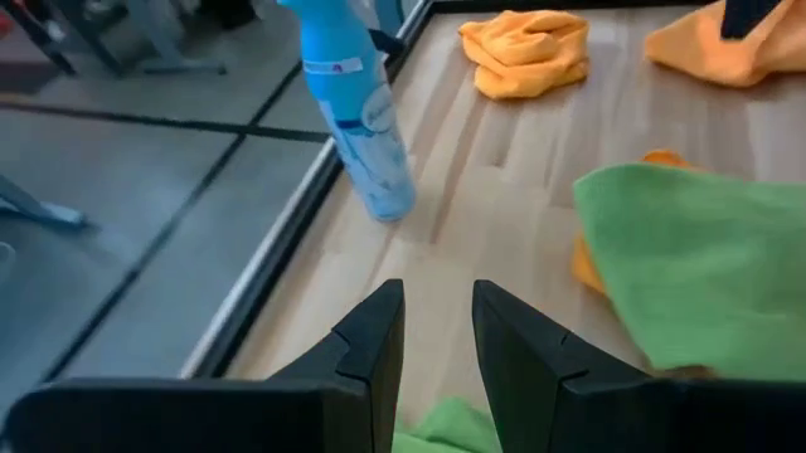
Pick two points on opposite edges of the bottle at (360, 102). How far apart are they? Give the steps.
Actual size ≈ 5.6 cm
Edge pixels: (324, 114), (391, 92)
Apparent size = √((391 − 324)² + (114 − 92)²) = 71 px
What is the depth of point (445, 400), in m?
0.303
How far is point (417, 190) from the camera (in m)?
0.443
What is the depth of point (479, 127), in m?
0.484
